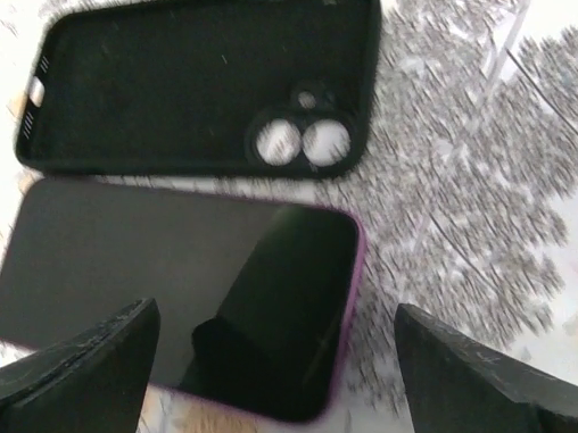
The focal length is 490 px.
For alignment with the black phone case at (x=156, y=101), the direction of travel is left.
